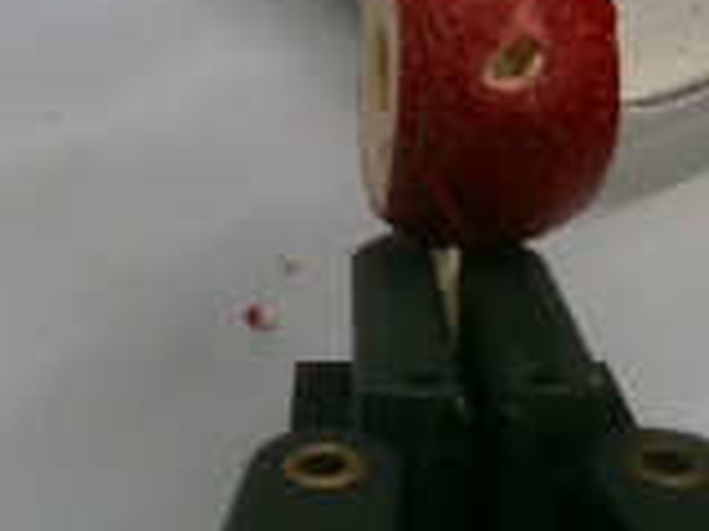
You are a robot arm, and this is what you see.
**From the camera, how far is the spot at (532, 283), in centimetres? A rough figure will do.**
The photo places the spot at (532, 283) at a depth of 9 cm.

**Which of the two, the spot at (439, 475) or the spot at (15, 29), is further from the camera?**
Comparing the spot at (15, 29) and the spot at (439, 475), the more distant object is the spot at (15, 29).

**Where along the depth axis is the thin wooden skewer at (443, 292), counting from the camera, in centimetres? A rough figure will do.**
The depth of the thin wooden skewer at (443, 292) is 9 cm.

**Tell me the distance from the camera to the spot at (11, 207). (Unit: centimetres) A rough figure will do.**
The depth of the spot at (11, 207) is 14 cm.

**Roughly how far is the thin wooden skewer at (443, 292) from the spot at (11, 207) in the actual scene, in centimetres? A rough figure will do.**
The thin wooden skewer at (443, 292) and the spot at (11, 207) sit about 8 cm from each other.

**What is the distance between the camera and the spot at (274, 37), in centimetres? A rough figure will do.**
Seen from the camera, the spot at (274, 37) lies at a depth of 17 cm.

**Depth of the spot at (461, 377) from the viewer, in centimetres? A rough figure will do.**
From the viewpoint of this photo, the spot at (461, 377) is 9 cm away.

